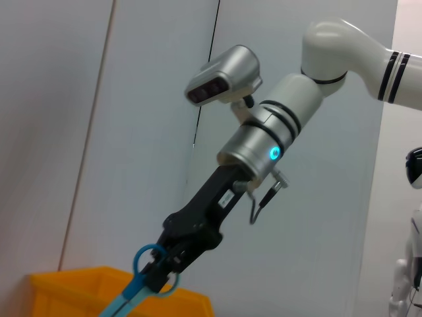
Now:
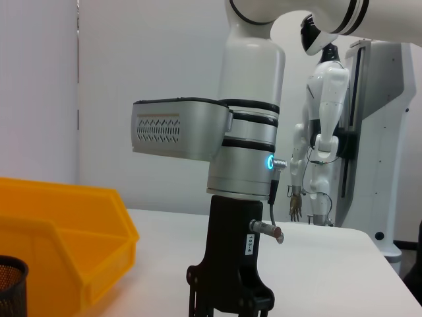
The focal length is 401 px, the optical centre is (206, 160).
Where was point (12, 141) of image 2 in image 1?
[123, 235]
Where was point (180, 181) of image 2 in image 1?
[268, 300]
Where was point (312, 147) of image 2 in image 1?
[416, 288]
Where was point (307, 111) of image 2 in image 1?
[411, 247]
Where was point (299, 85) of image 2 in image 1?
[403, 217]
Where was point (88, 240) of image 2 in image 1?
out of view
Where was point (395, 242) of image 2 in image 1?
out of view
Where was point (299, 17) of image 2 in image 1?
[404, 149]
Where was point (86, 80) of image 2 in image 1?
[193, 188]
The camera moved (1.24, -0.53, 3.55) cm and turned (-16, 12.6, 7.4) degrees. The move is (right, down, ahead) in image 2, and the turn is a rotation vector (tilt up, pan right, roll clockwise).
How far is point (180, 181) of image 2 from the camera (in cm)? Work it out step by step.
Match in image 1: (268, 300)
Lens distortion: small
Corrected for the turn = (268, 300) rotated by (16, -12.6, -7.4) degrees = (187, 179)
Parallax in x = 187 - 180 = 7 px, too small to triangulate
Estimated depth ≈ 87.8 cm
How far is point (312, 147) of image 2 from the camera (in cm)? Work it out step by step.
Match in image 1: (416, 288)
Lens distortion: small
Corrected for the turn = (416, 288) rotated by (16, -12.6, -7.4) degrees = (314, 147)
Parallax in x = 314 - 312 = 2 px, too small to triangulate
Estimated depth ≈ 195.5 cm
